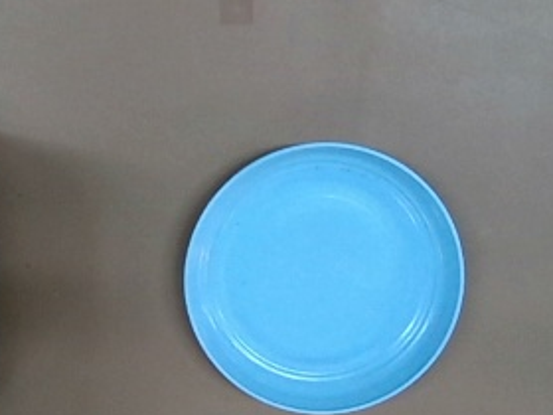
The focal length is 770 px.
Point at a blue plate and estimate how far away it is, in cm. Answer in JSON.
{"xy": [322, 267], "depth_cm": 56.1}
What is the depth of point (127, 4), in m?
0.546
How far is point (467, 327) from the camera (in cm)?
57.0
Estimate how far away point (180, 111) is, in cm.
55.5
